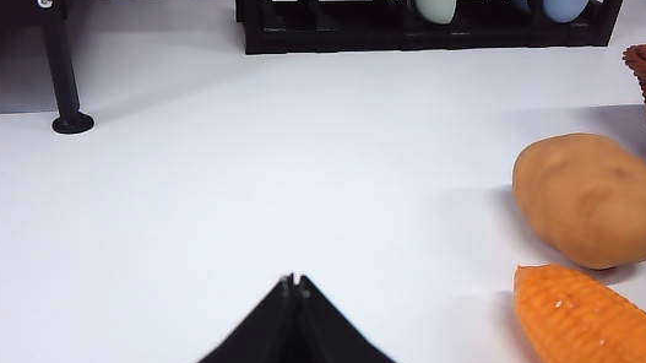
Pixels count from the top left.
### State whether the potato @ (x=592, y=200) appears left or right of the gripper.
right

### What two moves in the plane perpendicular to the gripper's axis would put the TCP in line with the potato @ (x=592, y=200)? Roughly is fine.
right: 14 cm, down: 3 cm

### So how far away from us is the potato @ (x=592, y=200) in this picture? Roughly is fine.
26 cm

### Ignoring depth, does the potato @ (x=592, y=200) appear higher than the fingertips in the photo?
yes

